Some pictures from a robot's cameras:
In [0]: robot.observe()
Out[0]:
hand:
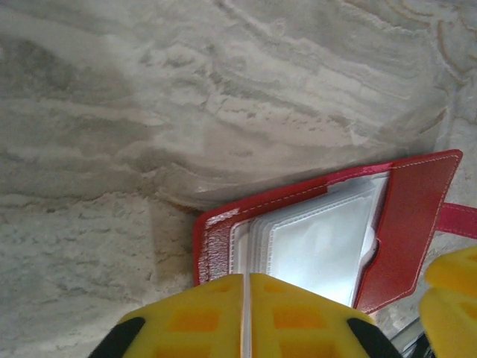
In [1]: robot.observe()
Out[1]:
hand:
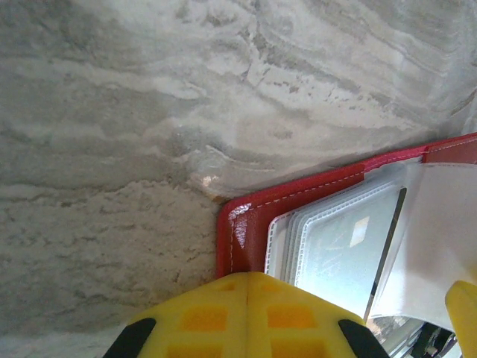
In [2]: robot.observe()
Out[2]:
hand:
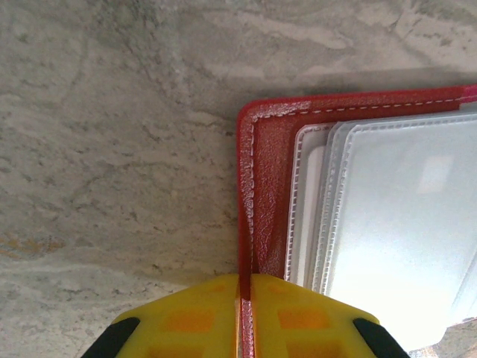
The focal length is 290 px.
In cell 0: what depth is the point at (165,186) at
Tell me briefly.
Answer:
It's about 3.3 inches away.
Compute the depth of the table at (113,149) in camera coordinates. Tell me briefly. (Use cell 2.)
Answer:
Around 2.6 inches.
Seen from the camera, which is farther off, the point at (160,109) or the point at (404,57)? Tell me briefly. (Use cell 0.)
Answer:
The point at (404,57), by depth.
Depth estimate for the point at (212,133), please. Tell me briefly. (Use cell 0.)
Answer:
Roughly 3.3 inches.
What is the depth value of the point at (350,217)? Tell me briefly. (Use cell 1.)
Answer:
Maybe 4.0 inches.
